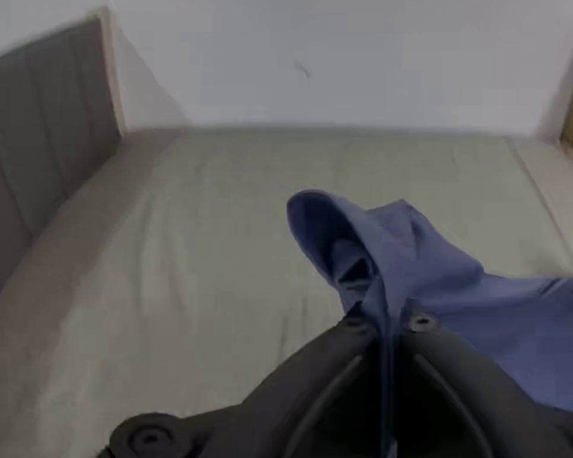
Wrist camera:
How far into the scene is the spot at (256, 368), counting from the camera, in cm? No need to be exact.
Around 42 cm.

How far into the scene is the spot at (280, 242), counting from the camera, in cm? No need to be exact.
Around 59 cm.

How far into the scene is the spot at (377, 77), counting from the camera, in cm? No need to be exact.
Around 85 cm.

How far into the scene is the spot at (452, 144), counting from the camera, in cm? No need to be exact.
Around 85 cm.

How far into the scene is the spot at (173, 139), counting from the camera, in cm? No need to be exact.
Around 93 cm.

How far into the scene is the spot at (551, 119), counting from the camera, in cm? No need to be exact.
Around 86 cm.

